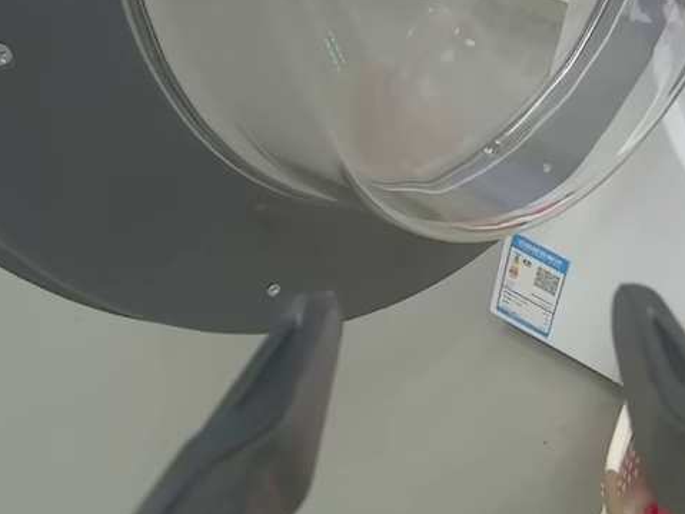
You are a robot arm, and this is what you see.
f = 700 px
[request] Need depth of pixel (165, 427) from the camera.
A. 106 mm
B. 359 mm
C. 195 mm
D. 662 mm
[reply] D
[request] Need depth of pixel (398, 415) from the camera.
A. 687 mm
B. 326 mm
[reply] A
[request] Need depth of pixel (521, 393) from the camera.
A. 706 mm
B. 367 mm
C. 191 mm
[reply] A
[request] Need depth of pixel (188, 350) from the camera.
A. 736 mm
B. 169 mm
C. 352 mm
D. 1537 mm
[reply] A
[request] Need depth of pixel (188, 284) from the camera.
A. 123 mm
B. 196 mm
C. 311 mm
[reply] C
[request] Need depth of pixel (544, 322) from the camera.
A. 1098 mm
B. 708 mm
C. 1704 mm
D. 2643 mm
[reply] B
